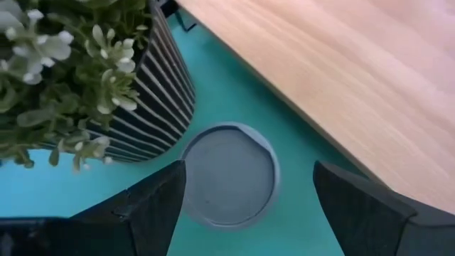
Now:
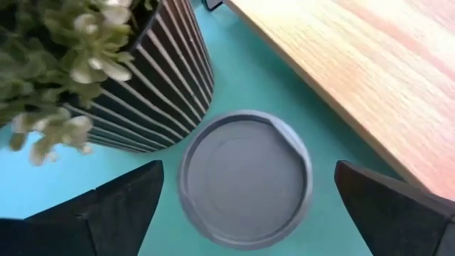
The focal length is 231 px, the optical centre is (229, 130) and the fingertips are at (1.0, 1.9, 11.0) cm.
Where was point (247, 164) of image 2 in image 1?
[227, 163]
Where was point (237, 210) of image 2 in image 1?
[222, 200]
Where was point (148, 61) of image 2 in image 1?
[142, 88]
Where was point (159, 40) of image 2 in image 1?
[150, 70]
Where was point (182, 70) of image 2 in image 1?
[168, 90]
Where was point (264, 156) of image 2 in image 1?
[240, 156]
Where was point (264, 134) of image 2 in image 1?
[239, 140]
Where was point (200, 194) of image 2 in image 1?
[194, 192]
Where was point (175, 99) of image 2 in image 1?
[165, 114]
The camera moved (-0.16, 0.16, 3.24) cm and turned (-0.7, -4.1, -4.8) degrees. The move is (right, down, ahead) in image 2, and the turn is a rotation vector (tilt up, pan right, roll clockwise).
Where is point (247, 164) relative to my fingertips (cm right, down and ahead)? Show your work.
Same point in image 1: (227, 163)
Lens distortion: small
With the camera's turn undone = (227, 163) rotated by (0.7, 4.1, 4.8) degrees = (241, 161)
Parallax in x = 241 - 247 = -6 px, too small to triangulate
Depth by eye ≈ 12.1 cm
Right of the camera = (x - centre x) × depth / focal length = (247 - 229) × 12.1 / 231 = 0.9 cm
Down from the camera = (y - centre y) × depth / focal length = (164 - 130) × 12.1 / 231 = 1.8 cm
From the fingertips = (right, down, depth) - fingertips = (0.9, 1.8, 12.1) - (1.0, 1.9, 11.0) = (-0.1, -0.1, 1.1) cm
If I closed now, would that point be between the fingertips? maybe
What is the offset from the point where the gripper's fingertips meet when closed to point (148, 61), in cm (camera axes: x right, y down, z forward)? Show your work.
Same point in image 1: (142, 88)
Lens distortion: small
With the camera's turn undone = (142, 88) rotated by (0.7, 4.1, 4.8) degrees = (164, 80)
Parallax in y = 80 - 61 = 19 px
Pixels from centre = 80 - 130 = -50 px
Depth = (focal length × move down - pixels from centre × move ahead) / parallax = (231 × 0.16 - (-50) × 3.24) / 19 = (36.96 - (-162)) / 19 = 198.96 / 19 = 10.5 cm
Right of the camera = (x - centre x) × depth / focal length = (148 - 229) × 10.5 / 231 = -3.7 cm
Down from the camera = (y - centre y) × depth / focal length = (61 - 130) × 10.5 / 231 = -3.1 cm
From the fingertips = (right, down, depth) - fingertips = (-3.7, -3.1, 10.5) - (1.0, 1.9, 11.0) = (-4.7, -5.0, -0.5) cm
If I closed now, would that point be between the fingertips? no
